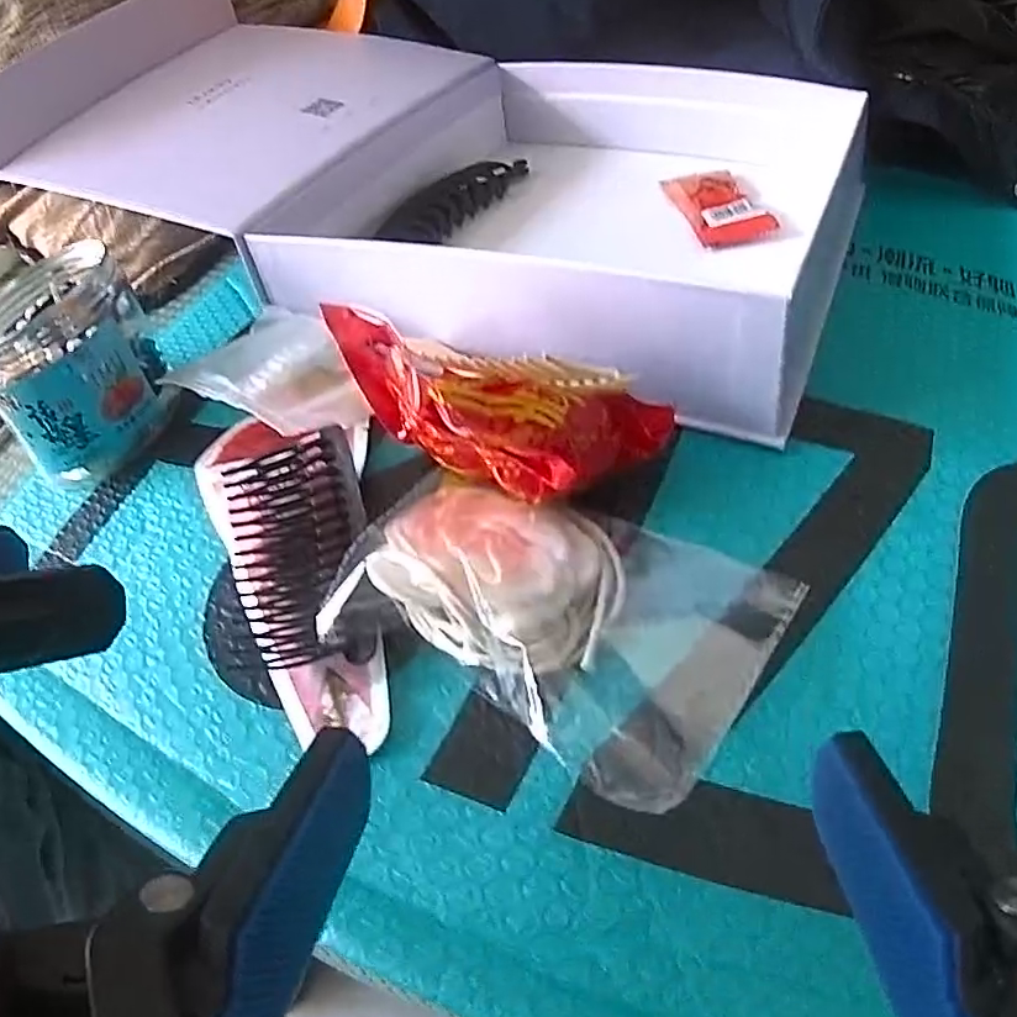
The distance between the camera and the plastic bag at (626, 643) comes out to 20 cm.
For the red snack packet at (530, 426), the width is 4 cm.
The physical length of the red snack packet at (530, 426) comes to roughly 10 cm.
Of the pair the white box at (283, 142) and the red snack packet at (530, 426), the one farther out is the white box.
